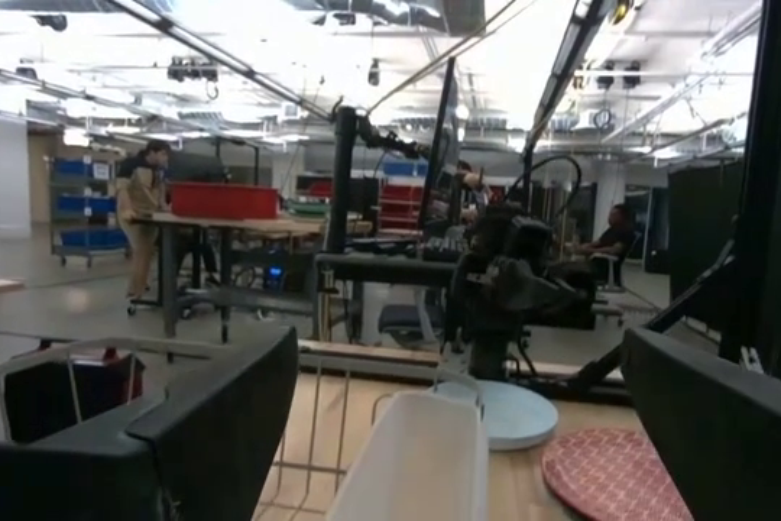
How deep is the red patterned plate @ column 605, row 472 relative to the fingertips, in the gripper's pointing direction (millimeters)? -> 278
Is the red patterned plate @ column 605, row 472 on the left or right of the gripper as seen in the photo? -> right
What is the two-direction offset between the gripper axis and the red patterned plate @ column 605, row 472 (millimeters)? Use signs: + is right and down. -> [177, 305]
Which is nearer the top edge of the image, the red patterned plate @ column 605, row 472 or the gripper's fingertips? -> the gripper's fingertips
